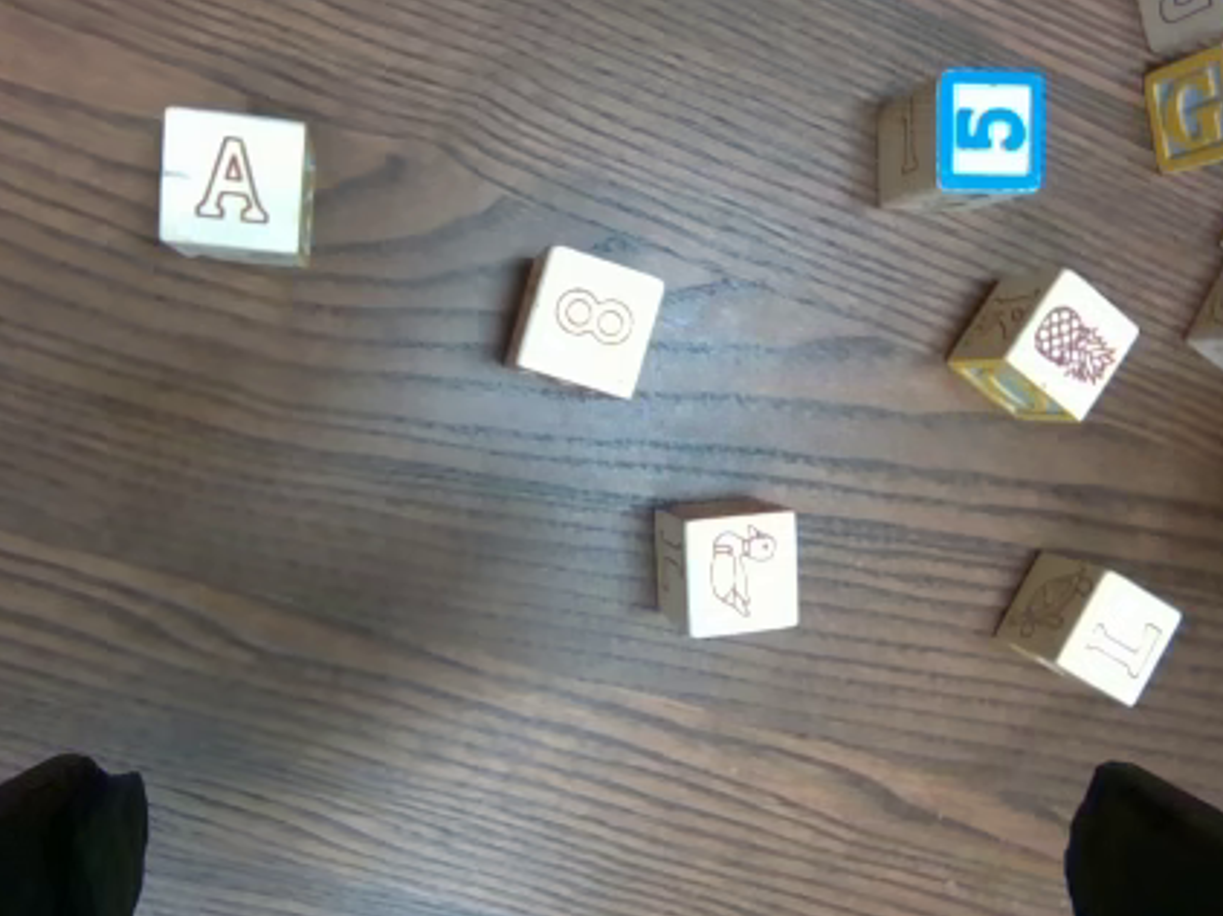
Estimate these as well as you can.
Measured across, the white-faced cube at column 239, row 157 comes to 0.032 meters.
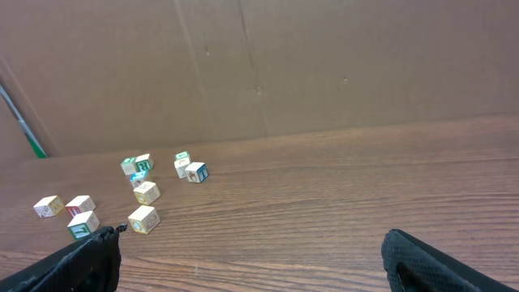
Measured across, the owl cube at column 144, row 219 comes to 0.043 meters.
